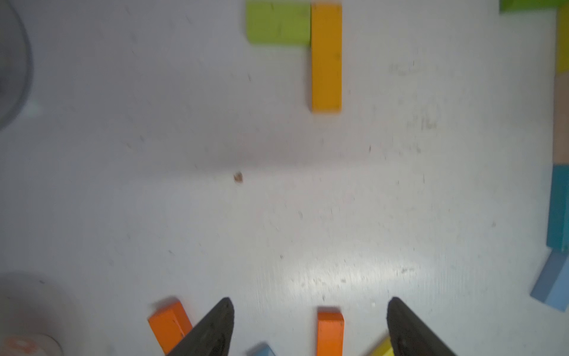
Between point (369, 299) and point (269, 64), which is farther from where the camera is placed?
point (369, 299)

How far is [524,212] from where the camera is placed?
223mm

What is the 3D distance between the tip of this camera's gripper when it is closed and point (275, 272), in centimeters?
13.6

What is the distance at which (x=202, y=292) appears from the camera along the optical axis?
0.224 m

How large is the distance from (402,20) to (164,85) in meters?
0.249

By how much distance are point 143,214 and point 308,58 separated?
0.234 m

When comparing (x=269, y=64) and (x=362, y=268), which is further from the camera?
(x=362, y=268)

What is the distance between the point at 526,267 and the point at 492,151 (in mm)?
135

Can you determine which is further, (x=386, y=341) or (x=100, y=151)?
(x=386, y=341)

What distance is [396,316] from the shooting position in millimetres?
81

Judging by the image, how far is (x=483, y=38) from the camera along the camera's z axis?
206mm

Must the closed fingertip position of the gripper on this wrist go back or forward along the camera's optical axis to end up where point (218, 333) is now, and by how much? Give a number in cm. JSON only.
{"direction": "back", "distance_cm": 2.0}

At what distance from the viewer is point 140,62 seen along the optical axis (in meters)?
0.201

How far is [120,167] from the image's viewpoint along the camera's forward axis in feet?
0.689

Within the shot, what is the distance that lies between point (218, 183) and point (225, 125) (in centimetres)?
5.9

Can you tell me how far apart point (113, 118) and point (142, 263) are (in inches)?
5.81

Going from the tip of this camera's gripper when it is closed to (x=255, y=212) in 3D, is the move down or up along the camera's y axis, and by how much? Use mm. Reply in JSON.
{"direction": "up", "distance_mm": 26}

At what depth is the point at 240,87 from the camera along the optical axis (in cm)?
20.6

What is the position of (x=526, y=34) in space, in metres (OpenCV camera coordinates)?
(0.234, -0.151, 0.206)

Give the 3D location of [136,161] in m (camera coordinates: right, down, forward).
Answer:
(-0.173, -0.027, 0.210)

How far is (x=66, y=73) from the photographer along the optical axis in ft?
0.658

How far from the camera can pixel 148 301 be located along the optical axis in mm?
223

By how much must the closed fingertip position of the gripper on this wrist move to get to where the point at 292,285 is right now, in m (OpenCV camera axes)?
(-0.008, 0.051, 0.130)

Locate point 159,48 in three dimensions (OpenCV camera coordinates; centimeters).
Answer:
(-14.2, -13.3, 20.0)

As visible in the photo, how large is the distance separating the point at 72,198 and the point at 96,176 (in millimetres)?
34
